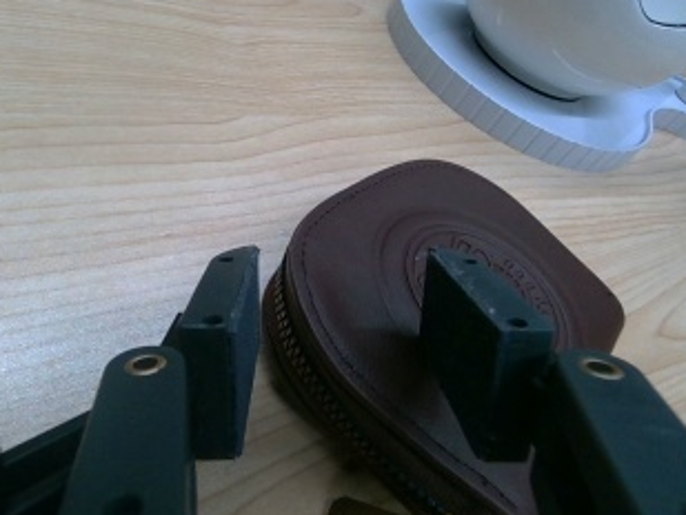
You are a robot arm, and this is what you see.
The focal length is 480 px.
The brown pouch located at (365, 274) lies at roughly 105 millimetres from the camera.
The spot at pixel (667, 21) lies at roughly 218 millimetres from the camera.
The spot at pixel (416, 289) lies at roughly 112 millimetres from the camera.
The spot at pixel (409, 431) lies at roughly 85 millimetres from the camera.
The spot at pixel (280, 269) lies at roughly 104 millimetres from the camera.
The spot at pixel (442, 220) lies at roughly 141 millimetres from the camera.
